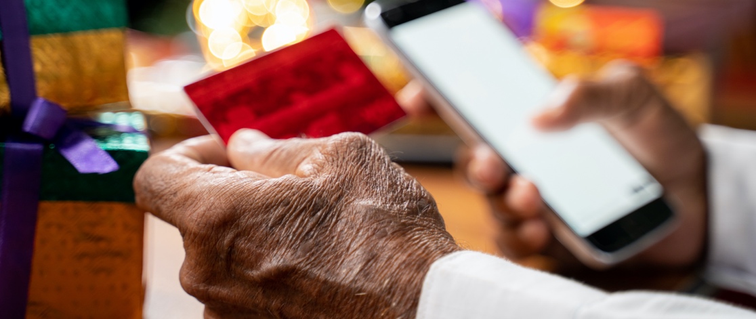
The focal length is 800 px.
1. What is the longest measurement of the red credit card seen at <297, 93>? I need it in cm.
About 9.0cm
